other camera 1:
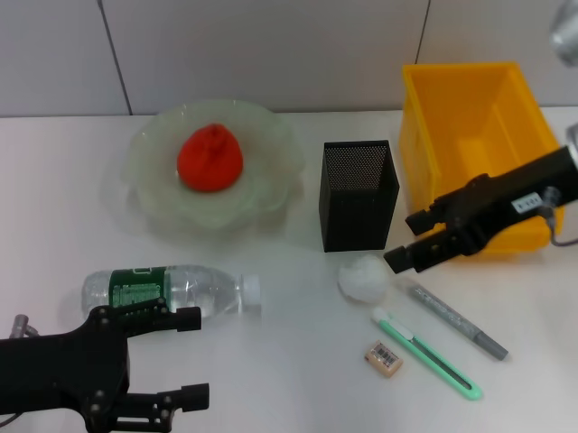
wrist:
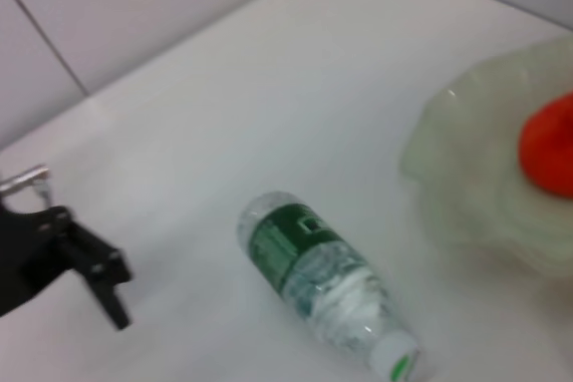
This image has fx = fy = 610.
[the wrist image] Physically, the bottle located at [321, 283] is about 17.6 cm in length.
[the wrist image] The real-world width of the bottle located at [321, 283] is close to 5.6 cm.
